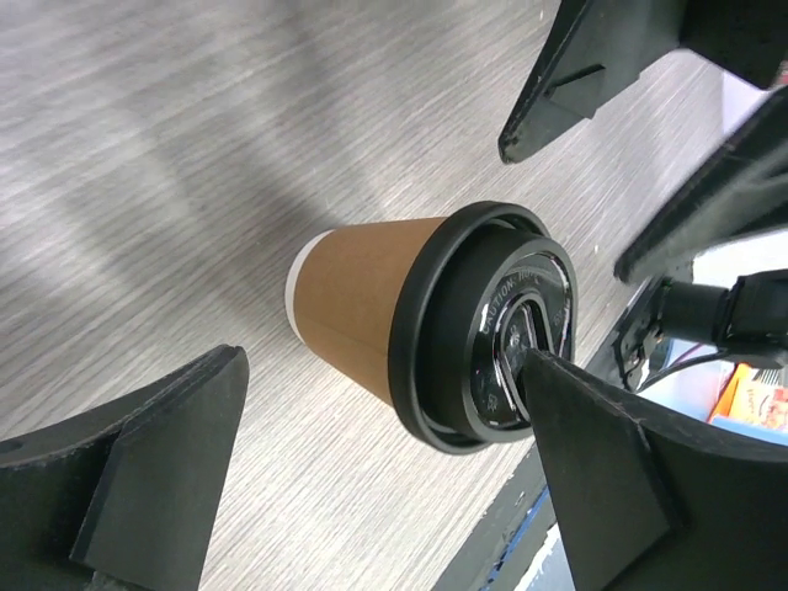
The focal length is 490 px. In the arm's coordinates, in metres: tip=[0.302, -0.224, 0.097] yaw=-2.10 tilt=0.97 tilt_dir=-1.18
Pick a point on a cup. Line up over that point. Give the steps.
Cup: pixel (363, 309)
Where the gripper would land: (384, 357)
Gap right in the image: about 0.001 m
Gap up in the image: about 0.014 m
Image right, in the arm's axes = (cos(yaw), sin(yaw)) = (cos(-2.10), sin(-2.10)) = (-0.505, -0.863)
Image up, in the arm's axes = (-sin(yaw), cos(yaw)) = (0.863, -0.505)
Move = gap right * image right + gap up * image up = 0.001 * (-0.505, -0.863) + 0.014 * (0.863, -0.505) = (0.012, -0.008) m
Goal = tip + move = (0.302, -0.224) + (0.012, -0.008) = (0.314, -0.232) m
Distance to move = sqrt(0.012^2 + (-0.008)^2) = 0.014 m
Already lined up (within 0.02 m)? 0.014 < 0.02, so yes
